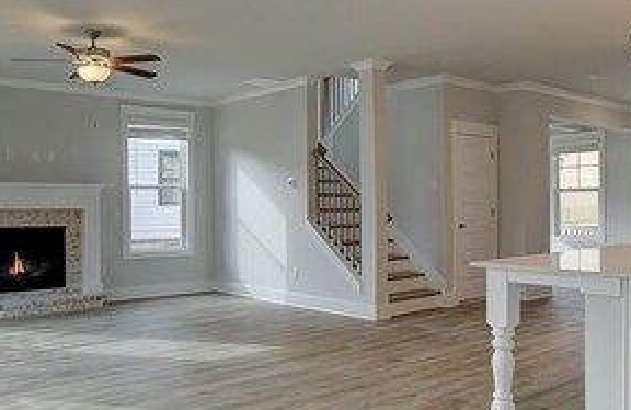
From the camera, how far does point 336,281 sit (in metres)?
7.25

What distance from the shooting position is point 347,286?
7.11 meters

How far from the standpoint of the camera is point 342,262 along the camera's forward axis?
7.24 m

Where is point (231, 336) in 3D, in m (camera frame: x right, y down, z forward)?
(-0.79, 1.22, 5.97)

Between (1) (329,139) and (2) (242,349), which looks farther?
(1) (329,139)

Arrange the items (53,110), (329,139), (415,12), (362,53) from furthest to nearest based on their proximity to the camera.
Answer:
1. (329,139)
2. (53,110)
3. (362,53)
4. (415,12)

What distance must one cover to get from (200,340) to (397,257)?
300 cm

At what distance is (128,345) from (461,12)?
391 cm

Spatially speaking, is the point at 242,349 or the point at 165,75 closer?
the point at 242,349

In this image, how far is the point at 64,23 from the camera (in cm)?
525

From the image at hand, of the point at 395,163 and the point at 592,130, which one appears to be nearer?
the point at 395,163

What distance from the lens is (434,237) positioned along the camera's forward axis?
25.1 feet

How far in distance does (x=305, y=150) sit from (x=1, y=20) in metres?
3.57

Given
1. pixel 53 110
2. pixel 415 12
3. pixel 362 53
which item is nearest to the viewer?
pixel 415 12

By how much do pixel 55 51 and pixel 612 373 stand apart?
18.1ft

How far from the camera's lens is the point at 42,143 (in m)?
7.69

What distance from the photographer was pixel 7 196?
23.5 feet

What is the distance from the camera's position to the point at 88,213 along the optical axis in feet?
25.6

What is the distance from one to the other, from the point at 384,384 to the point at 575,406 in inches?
46.7

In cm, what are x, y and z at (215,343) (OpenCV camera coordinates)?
(-88, 122, 569)

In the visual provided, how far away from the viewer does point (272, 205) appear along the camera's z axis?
8.13m

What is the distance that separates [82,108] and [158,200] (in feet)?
5.10

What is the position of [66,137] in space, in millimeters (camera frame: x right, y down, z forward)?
(-3031, -824, 7855)
